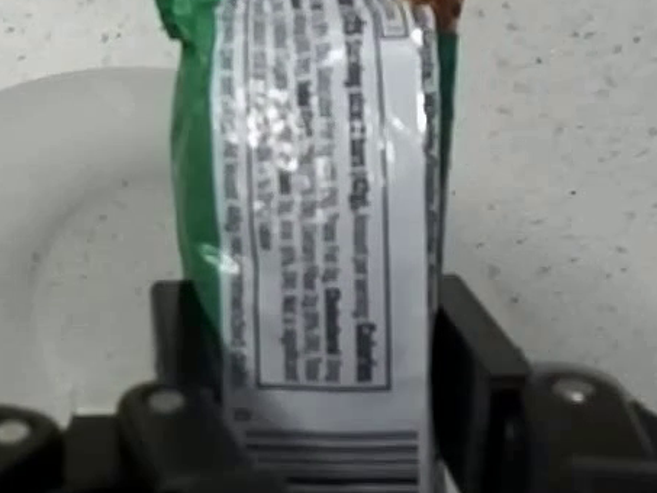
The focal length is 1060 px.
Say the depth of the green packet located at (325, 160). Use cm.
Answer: About 15.6 centimetres
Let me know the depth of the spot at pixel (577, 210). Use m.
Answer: About 0.351 metres
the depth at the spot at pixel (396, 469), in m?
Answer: About 0.160 metres
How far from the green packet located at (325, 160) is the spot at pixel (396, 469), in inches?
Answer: About 1.8 inches
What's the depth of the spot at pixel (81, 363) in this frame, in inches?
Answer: About 14.4 inches
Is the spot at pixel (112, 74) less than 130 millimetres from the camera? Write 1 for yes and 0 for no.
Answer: 0
